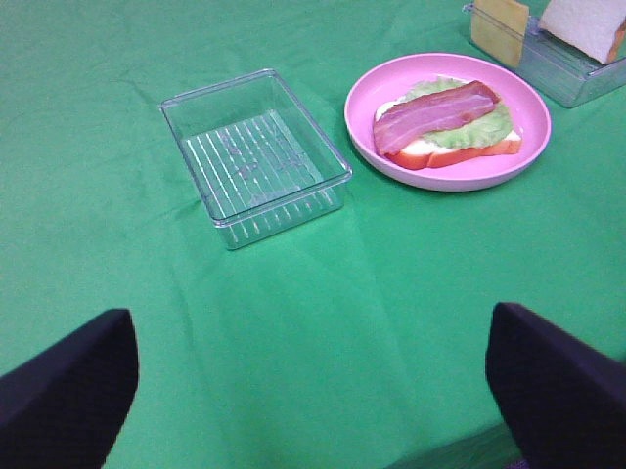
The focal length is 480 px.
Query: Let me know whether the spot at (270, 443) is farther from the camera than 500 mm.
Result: No.
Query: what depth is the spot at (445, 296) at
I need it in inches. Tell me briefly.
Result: Measured from the camera, the spot at (445, 296) is 15.8 in away.
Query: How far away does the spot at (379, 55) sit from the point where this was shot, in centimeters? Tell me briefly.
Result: In this image, the depth of the spot at (379, 55) is roughly 63.8 cm.
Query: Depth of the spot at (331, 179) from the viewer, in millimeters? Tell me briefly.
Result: The z-distance from the camera to the spot at (331, 179) is 429 mm.
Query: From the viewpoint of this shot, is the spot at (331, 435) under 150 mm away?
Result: No.
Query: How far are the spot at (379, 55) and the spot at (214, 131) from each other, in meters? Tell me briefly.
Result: A string stretched from the spot at (379, 55) to the spot at (214, 131) would measure 0.246 m.
